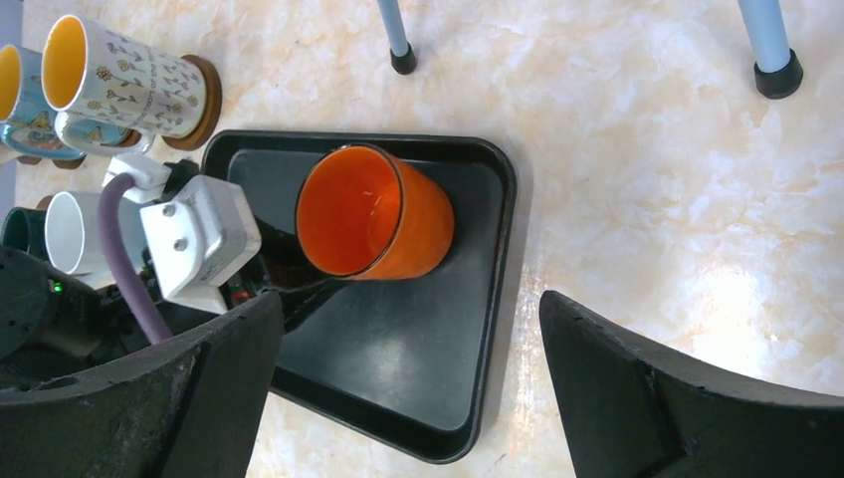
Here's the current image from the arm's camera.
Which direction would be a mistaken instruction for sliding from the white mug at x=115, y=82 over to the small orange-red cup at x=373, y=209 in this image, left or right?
left
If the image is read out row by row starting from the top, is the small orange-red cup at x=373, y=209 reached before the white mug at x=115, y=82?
no
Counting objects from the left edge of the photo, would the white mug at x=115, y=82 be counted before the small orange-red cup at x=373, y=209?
yes
